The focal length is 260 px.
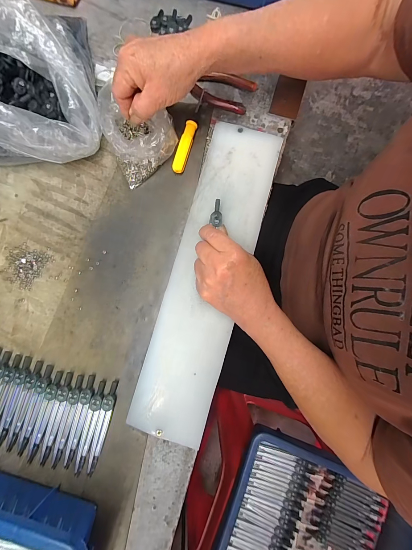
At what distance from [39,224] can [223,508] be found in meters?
0.540

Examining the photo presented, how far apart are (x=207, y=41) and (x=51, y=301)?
0.339 metres

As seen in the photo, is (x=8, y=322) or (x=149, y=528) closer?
(x=149, y=528)

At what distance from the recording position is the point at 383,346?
8.42 inches

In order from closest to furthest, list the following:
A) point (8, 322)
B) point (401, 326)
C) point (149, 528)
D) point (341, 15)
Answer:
point (401, 326)
point (341, 15)
point (149, 528)
point (8, 322)

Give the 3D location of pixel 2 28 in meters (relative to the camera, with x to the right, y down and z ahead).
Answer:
(-0.210, -0.254, 0.266)

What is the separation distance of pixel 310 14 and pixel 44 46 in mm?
278

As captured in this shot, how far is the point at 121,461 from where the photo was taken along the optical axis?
0.308m

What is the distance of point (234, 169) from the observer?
13.39 inches

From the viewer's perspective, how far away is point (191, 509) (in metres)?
0.697

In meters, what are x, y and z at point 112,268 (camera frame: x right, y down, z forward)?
(-0.123, -0.008, 0.340)

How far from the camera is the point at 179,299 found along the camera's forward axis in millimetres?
326

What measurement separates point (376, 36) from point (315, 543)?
0.694 meters

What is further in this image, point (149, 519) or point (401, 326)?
point (149, 519)

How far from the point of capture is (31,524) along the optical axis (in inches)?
9.53

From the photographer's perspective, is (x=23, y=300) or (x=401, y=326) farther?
(x=23, y=300)

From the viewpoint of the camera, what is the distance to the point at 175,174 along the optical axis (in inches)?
13.66

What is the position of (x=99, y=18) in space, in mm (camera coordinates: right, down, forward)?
(-157, -376, 379)

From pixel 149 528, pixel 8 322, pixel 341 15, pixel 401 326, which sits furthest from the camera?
pixel 8 322

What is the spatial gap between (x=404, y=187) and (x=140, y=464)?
1.311 feet

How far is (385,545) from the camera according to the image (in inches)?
16.73

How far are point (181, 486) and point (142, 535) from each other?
6.7 cm

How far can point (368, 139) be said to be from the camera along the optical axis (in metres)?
0.985
